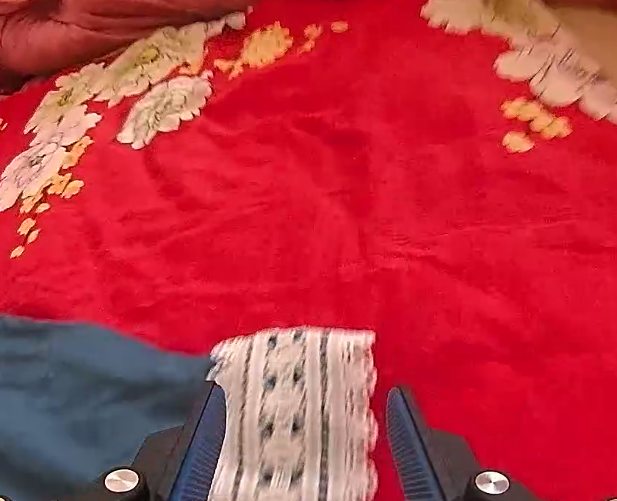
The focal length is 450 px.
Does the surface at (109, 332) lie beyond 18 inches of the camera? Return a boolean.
false
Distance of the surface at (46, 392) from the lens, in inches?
about 8 inches
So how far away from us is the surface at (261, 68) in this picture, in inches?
about 16 inches
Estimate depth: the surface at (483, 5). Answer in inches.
about 15 inches
